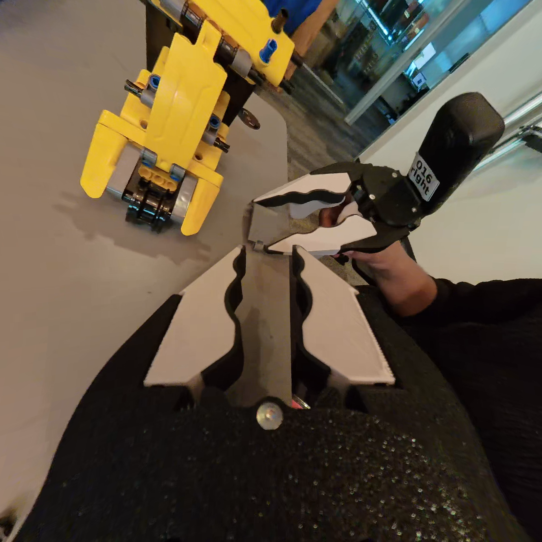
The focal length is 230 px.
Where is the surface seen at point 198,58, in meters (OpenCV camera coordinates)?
(-0.032, -0.094, 0.100)

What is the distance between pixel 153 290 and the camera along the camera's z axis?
142mm

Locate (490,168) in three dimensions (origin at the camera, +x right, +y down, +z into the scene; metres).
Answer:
(2.053, -0.958, 2.124)

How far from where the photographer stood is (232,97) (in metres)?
0.137

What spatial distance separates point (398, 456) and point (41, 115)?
241 mm

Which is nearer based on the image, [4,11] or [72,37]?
[4,11]

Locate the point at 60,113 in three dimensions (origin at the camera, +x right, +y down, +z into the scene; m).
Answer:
(-0.142, -0.106, 0.153)

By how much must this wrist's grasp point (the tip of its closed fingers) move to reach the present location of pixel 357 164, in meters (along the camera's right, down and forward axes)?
(0.090, -0.096, 0.085)

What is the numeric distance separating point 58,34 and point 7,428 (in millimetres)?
269

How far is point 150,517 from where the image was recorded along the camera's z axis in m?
0.038

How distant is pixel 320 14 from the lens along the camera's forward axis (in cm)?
178.7

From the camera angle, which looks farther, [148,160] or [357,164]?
[357,164]

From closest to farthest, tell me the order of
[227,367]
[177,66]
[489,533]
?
1. [489,533]
2. [227,367]
3. [177,66]

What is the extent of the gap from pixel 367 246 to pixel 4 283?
0.234 m

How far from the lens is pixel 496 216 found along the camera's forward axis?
6.563 ft

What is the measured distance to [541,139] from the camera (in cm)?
167.5

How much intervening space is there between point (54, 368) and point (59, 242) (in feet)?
0.214

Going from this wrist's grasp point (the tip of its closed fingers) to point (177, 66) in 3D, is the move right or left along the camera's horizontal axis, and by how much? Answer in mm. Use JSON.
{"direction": "left", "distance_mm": 41}

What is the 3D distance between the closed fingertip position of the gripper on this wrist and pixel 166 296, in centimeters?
7.3

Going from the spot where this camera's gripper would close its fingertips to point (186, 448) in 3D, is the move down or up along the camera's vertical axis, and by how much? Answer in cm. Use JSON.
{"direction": "down", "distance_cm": 5.1}

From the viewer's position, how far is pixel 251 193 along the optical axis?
0.772 feet

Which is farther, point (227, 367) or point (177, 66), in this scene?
point (177, 66)

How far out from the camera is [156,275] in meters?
0.147

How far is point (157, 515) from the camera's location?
0.127ft

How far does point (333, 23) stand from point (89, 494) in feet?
17.064

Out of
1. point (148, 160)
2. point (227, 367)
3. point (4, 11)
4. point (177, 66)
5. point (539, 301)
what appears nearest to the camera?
point (227, 367)

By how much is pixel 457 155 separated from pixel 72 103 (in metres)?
0.280
